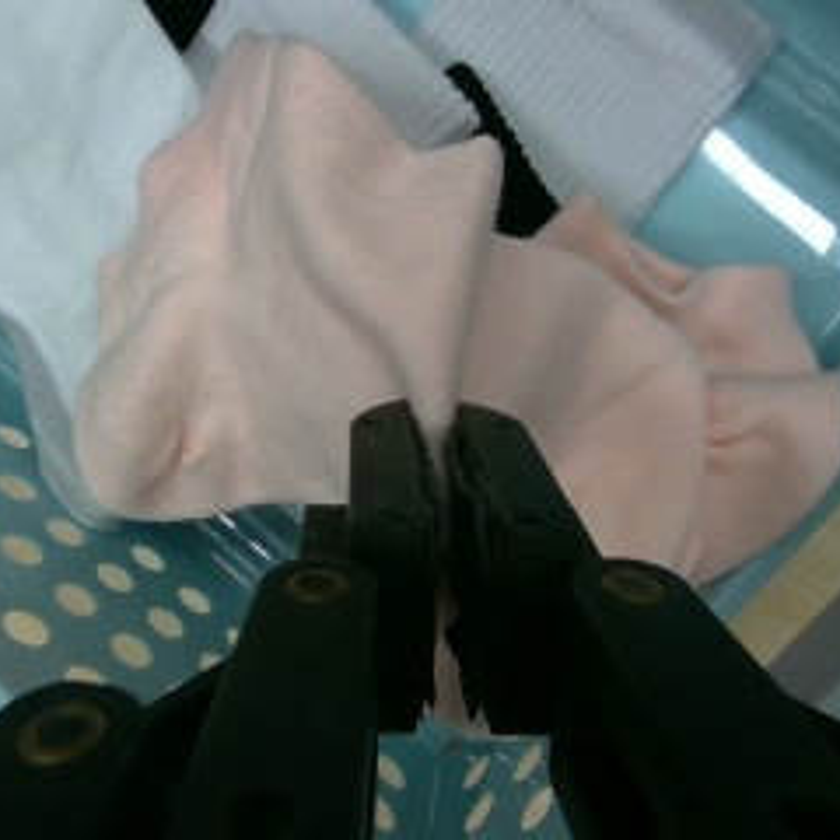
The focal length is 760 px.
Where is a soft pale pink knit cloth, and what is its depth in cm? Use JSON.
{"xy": [351, 271], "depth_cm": 11.3}
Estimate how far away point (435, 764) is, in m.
0.182
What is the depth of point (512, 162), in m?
0.166
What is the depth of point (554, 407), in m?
0.128
